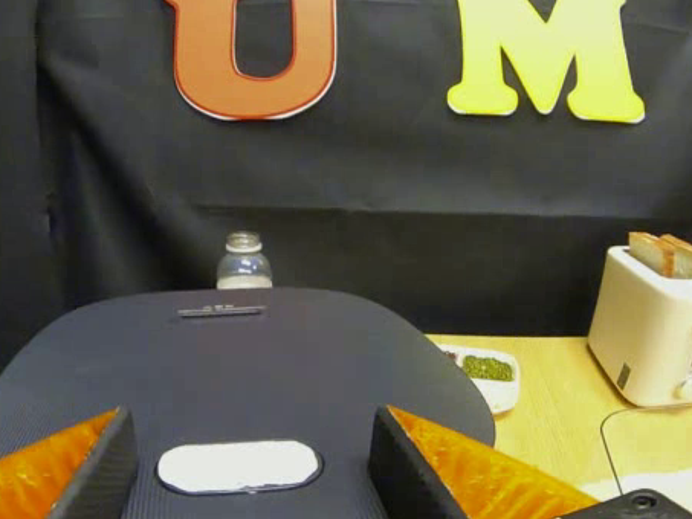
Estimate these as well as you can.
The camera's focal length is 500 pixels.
more distant of the rice cooker at (x=232, y=434) / the spot at pixel (x=393, y=185):
spot at pixel (x=393, y=185)
farther target (the spot at pixel (x=610, y=444), the spot at pixel (x=200, y=388)):
spot at pixel (x=610, y=444)
the spot at pixel (x=471, y=74) z-depth (inches):
28.2
viewer distance to the spot at pixel (x=541, y=174) (inches):
29.2
depth to the spot at pixel (x=393, y=17) (inches):
27.5
